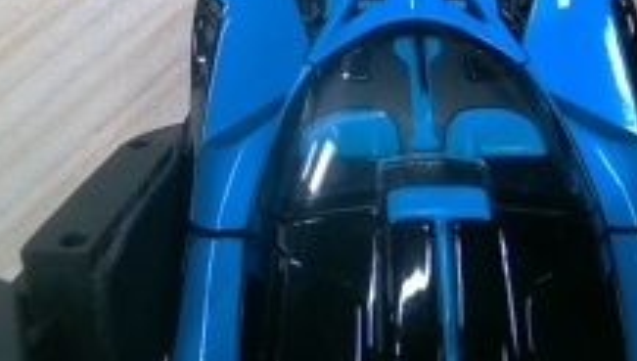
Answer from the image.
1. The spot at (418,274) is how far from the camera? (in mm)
71
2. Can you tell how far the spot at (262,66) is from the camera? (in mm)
83
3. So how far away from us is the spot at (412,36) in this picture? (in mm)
83
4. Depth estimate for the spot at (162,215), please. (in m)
0.077
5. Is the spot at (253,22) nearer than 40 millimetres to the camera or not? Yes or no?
No.
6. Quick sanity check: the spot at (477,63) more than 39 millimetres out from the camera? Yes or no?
Yes.
